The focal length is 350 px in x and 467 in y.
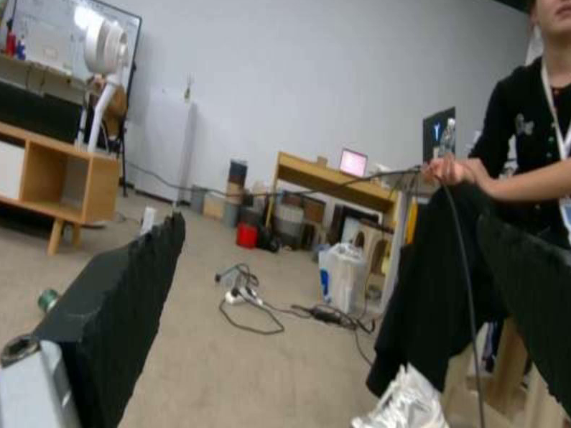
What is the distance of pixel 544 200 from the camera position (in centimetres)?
95.2

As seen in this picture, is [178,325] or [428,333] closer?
[428,333]

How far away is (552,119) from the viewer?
0.98 m

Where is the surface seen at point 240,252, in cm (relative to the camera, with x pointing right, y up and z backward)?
(-38.3, -24.9, -303.0)

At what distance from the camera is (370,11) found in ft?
15.94

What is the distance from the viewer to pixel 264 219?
372.3cm

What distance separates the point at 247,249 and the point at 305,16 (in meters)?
2.84

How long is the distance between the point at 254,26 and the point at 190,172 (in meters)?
1.70

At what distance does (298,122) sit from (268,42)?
89.5cm

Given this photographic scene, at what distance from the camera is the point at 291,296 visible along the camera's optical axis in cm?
220.8

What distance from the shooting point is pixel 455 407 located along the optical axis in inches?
48.49

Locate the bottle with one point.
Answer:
(48, 301)

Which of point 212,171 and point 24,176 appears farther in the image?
point 212,171

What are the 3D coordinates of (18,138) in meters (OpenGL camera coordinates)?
(-1.256, 0.267, -1.708)

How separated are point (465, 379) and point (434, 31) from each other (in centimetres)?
465.4

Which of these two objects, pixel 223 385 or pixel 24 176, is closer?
pixel 223 385

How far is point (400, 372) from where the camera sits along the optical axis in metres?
0.86

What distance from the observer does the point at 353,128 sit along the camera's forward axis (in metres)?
4.89
